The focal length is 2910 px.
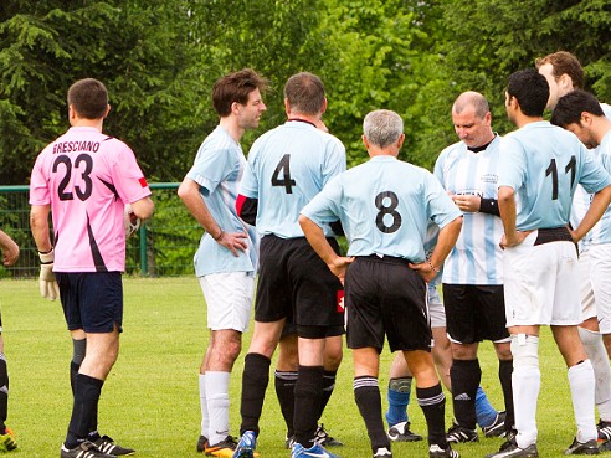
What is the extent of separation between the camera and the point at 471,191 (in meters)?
17.0

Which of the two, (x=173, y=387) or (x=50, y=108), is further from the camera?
(x=50, y=108)

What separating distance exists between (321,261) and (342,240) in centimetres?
4352

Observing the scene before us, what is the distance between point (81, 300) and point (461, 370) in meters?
2.23

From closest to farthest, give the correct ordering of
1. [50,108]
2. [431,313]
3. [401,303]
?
[401,303], [431,313], [50,108]

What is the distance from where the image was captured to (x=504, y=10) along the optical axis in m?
79.9

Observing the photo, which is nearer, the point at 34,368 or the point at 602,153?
the point at 602,153

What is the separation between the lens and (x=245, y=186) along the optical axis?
16.2 metres

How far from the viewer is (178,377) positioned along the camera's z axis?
23920 millimetres

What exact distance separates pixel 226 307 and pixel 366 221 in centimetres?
156

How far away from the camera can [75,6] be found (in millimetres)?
75368

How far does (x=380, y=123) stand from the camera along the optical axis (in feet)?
50.1

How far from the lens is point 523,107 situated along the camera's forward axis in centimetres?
1543

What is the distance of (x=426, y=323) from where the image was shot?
49.8 ft

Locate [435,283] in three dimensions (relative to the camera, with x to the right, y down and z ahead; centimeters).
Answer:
(83, 35, 1852)

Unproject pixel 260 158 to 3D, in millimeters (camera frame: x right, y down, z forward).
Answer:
(-251, -392, 16106)

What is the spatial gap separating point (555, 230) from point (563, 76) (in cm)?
176

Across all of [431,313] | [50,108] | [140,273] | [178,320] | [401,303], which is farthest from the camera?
[50,108]

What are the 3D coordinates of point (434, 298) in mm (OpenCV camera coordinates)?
(816, 442, 18494)

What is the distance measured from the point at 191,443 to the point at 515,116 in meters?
3.09

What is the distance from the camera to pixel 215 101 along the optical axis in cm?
1657

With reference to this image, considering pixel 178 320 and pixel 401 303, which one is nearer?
pixel 401 303

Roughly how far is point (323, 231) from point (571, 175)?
136 cm
